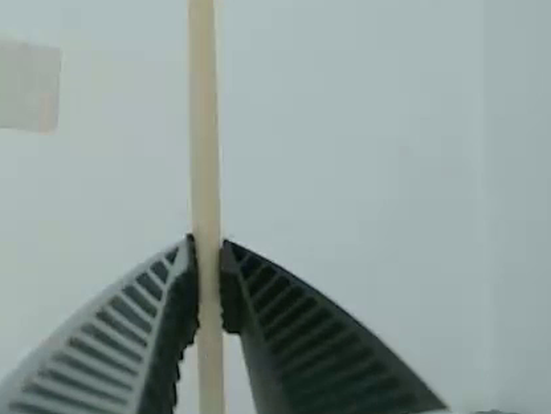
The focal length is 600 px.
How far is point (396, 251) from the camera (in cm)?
62.1
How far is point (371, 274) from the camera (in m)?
0.600
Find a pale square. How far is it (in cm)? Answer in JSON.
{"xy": [13, 82], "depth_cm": 41.7}
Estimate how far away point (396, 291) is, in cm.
62.0
